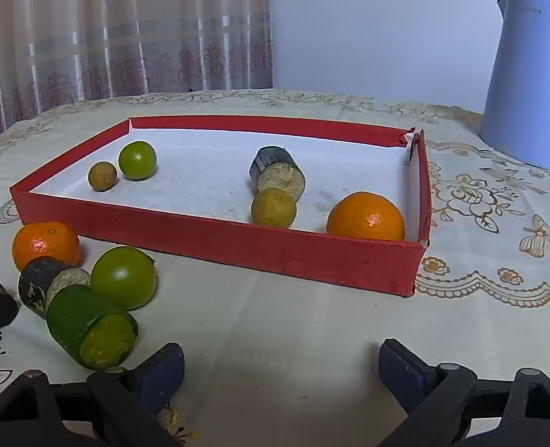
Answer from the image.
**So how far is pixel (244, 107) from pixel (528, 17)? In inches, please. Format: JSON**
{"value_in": 16.8}

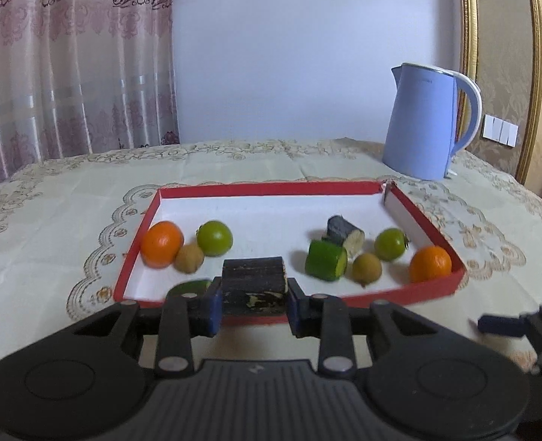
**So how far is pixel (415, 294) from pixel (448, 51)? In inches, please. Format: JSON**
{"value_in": 42.3}

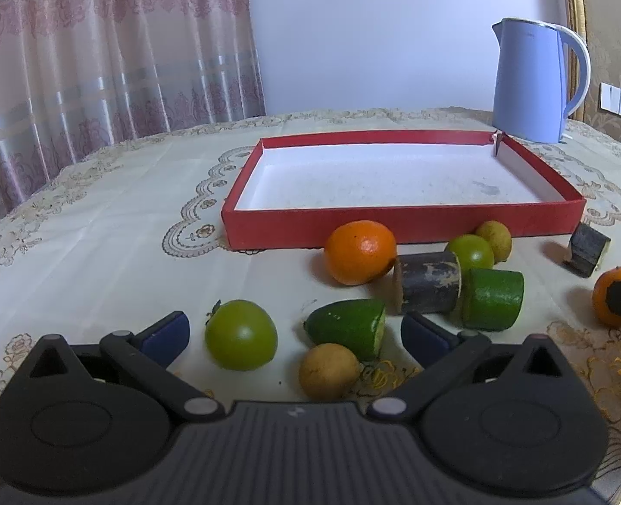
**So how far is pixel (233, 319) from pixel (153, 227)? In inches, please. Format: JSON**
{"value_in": 7.5}

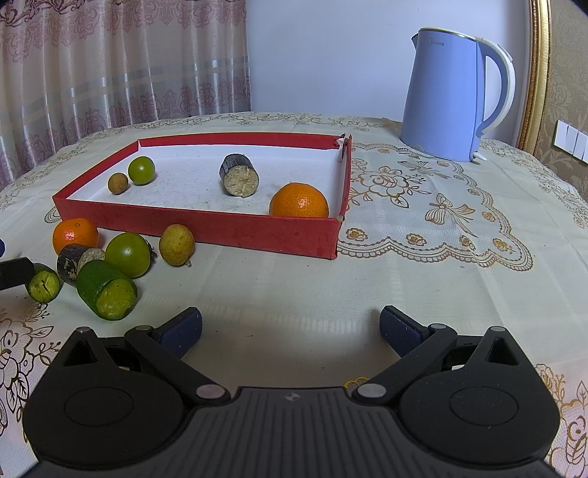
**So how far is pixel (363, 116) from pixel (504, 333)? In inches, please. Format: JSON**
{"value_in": 44.8}

